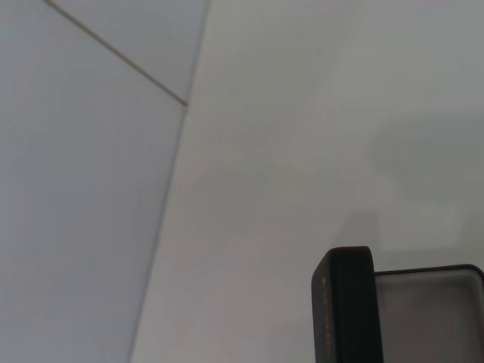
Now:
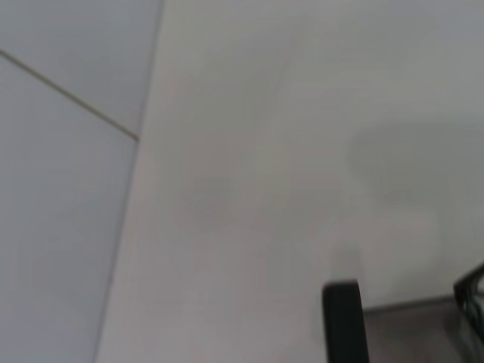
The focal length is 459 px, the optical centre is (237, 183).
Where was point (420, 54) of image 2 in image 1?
out of view
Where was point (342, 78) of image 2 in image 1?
[399, 43]
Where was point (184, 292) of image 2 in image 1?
[232, 261]
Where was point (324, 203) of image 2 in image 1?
[380, 171]
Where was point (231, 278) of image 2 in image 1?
[280, 248]
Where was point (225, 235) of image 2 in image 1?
[274, 205]
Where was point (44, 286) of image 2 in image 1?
[94, 252]
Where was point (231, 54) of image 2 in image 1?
[278, 24]
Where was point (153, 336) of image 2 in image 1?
[201, 305]
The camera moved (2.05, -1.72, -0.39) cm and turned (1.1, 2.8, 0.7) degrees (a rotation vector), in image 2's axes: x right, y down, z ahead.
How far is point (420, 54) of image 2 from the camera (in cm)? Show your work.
Same point in image 1: out of view, so can't triangulate
Depth by eye: about 31.6 cm
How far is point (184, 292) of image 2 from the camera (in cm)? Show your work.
Same point in image 1: (232, 261)
Lens distortion: small
Corrected for the turn = (232, 261) rotated by (-1.1, -2.8, -0.7) degrees = (210, 270)
Parallax in x = 210 - 184 = 26 px
Pixels from centre = 210 - 237 = -27 px
Depth = (focal length * move right - pixels from centre * move ahead) / parallax = (459 * 2.05 - (-27) * (-0.39)) / 26 = (940.95 - 10.53) / 26 = 930.42 / 26 = 35.8 cm
